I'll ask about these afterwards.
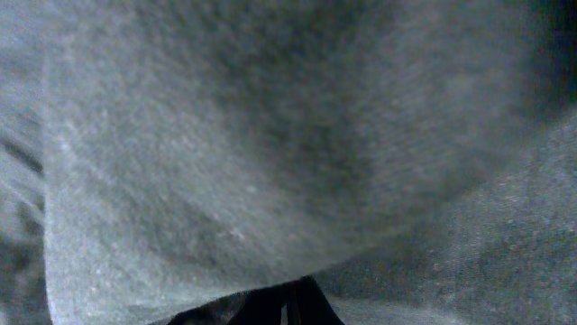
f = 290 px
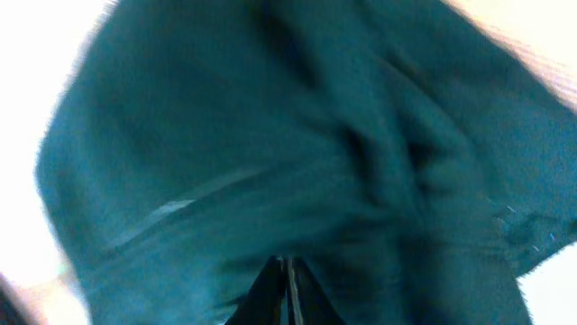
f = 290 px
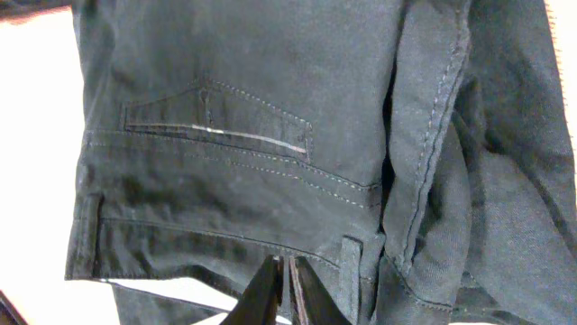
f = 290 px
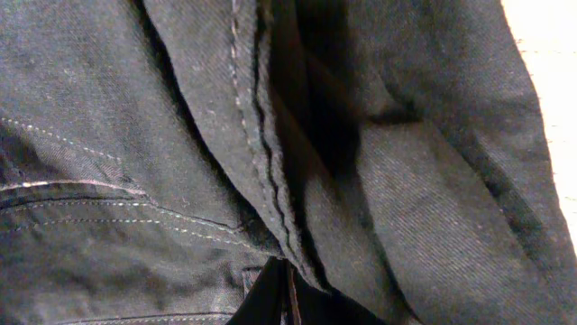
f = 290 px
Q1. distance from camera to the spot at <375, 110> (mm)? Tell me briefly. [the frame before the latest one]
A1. The camera is 139 millimeters from the spot at <375, 110>.

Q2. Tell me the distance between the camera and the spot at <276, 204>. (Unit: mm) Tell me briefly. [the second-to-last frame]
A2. Depth: 174 millimeters.

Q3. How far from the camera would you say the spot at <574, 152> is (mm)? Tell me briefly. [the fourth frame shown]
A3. Maybe 83 millimeters.

